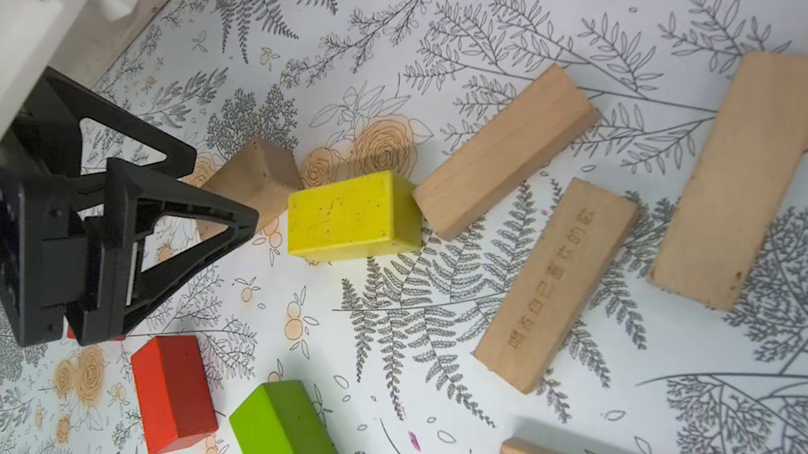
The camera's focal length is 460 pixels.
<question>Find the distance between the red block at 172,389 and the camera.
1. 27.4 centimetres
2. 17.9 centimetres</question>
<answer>1. 27.4 centimetres</answer>
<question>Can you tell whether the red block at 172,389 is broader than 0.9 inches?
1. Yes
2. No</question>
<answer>1. Yes</answer>
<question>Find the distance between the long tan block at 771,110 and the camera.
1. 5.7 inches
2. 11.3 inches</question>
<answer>1. 5.7 inches</answer>
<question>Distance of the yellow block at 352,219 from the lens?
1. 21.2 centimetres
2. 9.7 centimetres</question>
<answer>1. 21.2 centimetres</answer>
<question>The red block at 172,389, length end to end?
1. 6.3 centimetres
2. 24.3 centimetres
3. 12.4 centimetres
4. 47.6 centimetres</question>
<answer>1. 6.3 centimetres</answer>
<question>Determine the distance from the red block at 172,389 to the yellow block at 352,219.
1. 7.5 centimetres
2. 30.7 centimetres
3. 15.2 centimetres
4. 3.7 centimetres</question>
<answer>3. 15.2 centimetres</answer>
